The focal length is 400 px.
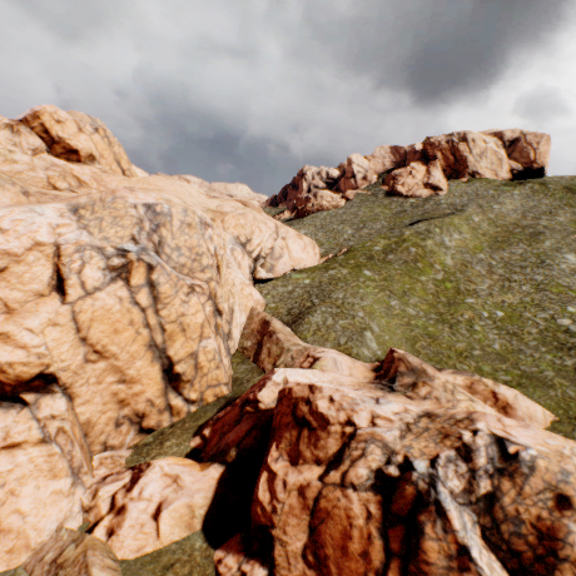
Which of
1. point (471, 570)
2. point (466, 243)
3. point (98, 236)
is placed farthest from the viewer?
point (466, 243)

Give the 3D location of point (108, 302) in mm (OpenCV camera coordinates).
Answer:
(-10225, 839, 22979)

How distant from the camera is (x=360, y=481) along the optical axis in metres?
15.8

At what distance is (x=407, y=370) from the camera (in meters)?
28.2

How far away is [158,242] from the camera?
89.9 ft

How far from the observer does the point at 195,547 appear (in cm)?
1792

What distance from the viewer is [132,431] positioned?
2522 centimetres

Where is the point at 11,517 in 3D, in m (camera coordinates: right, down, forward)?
(-12.40, 10.35, 18.14)

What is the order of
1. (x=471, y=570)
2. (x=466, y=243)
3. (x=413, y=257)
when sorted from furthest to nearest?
(x=466, y=243), (x=413, y=257), (x=471, y=570)

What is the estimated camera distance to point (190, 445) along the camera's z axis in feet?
81.1

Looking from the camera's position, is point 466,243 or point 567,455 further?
point 466,243

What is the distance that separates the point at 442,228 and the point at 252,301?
33399 millimetres

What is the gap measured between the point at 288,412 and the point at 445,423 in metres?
7.38

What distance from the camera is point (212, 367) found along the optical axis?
29178 mm

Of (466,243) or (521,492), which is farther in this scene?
(466,243)

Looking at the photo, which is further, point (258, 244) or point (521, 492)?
point (258, 244)

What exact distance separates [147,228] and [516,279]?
43.1m

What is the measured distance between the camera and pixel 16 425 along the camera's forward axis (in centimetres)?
1978

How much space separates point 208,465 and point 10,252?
1506 cm

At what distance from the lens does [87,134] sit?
45875mm

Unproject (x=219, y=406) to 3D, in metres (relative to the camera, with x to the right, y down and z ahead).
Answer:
(-4.83, 8.44, 28.53)

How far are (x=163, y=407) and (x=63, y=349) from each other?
7.98 m

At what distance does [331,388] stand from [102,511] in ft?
41.7
